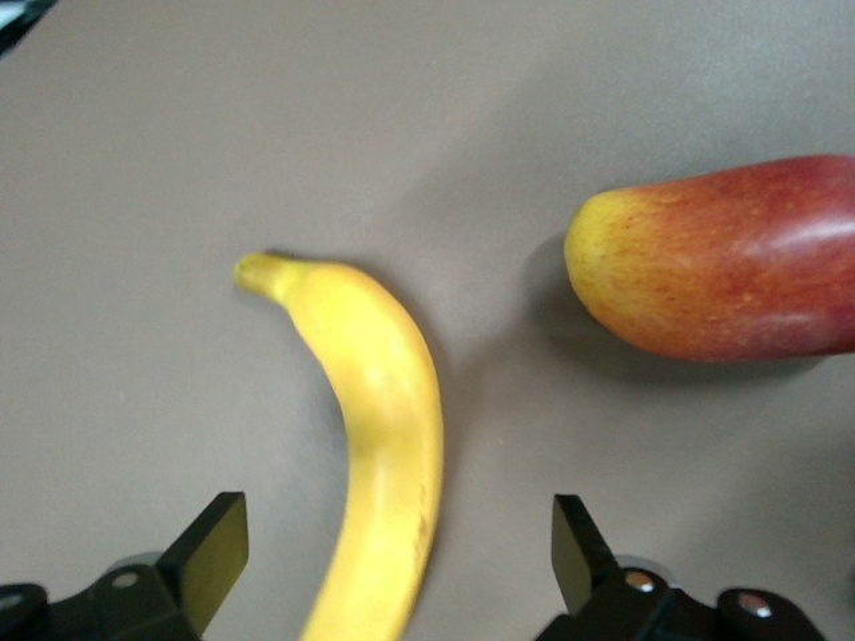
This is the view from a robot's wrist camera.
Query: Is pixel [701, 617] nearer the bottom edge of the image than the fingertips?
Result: Yes.
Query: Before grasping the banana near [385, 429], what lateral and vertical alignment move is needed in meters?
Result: Left: 0.006 m / up: 0.024 m.
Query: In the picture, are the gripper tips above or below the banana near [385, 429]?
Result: Below.
